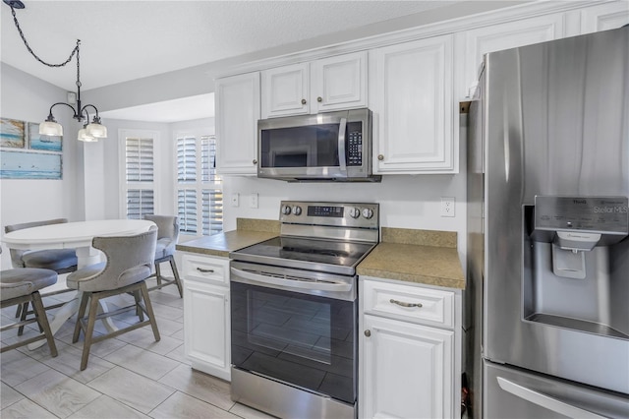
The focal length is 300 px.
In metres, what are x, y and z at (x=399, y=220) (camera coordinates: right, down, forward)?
(0.57, 0.08, 2.02)

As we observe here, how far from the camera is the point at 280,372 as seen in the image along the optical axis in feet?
5.44

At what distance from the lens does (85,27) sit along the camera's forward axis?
2.52 metres

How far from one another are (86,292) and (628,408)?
309 cm

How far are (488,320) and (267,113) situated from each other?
5.64ft

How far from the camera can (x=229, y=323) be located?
6.07 feet

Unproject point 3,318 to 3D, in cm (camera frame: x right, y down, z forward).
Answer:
(-298, 104, 290)

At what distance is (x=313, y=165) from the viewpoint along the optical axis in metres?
1.82

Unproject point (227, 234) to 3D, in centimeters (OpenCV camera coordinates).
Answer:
(-69, 20, 238)

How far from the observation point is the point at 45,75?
3.52m

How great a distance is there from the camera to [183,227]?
4207 mm

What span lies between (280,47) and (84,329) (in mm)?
2702

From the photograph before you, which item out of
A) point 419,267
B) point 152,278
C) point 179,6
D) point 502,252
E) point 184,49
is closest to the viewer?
point 502,252

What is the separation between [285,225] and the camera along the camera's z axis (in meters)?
2.28

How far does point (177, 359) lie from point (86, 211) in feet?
9.08

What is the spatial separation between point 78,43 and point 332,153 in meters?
2.76

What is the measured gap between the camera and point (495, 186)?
3.48ft

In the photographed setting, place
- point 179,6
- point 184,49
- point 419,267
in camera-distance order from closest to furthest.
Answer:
1. point 419,267
2. point 179,6
3. point 184,49

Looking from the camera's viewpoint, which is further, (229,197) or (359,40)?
(229,197)

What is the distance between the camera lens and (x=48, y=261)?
2.82m

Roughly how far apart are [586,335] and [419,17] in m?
1.99

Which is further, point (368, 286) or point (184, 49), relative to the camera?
point (184, 49)
